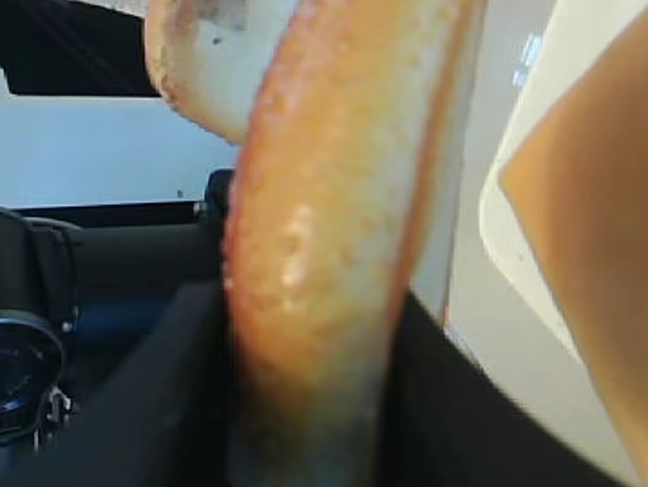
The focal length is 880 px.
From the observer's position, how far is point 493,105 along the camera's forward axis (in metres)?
0.287

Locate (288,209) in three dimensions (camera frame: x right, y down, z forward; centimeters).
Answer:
(-0.4, -0.4, 9.8)

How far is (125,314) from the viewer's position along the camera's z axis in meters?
0.437

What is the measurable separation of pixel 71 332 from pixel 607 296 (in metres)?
0.305

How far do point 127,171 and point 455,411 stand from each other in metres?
0.894

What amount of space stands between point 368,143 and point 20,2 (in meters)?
1.070

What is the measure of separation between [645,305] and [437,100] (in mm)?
88

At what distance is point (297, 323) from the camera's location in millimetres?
99

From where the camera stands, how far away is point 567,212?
186 mm

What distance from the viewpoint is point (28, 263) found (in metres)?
0.435

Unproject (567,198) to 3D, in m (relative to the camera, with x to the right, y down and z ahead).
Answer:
(0.051, -0.010, 0.186)

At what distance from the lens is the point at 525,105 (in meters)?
0.283

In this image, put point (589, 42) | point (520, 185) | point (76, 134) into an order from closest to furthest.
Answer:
point (520, 185)
point (589, 42)
point (76, 134)

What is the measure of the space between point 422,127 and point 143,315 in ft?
1.179

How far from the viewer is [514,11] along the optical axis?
26.3 cm

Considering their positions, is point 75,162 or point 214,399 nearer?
point 214,399

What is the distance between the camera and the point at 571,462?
0.257 ft

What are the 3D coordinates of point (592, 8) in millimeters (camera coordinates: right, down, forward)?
(78, -68, 253)

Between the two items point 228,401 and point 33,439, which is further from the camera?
point 33,439

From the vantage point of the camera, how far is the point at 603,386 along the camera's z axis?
182mm

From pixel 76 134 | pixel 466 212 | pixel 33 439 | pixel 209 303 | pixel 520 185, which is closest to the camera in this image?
pixel 209 303

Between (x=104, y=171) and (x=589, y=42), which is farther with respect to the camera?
(x=104, y=171)

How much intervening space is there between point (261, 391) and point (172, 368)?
1.4cm
